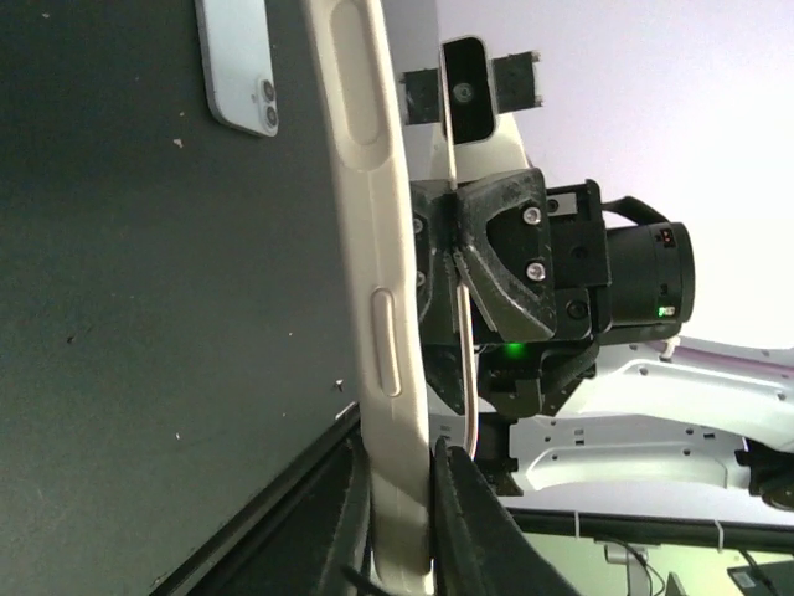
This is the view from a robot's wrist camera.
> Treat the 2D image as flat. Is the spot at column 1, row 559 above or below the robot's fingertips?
Below.
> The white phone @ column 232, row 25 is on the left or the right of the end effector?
Left.
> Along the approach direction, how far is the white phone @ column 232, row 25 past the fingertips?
About 286mm.
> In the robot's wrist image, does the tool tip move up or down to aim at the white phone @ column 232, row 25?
Up.
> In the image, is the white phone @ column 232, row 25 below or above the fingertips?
Above.
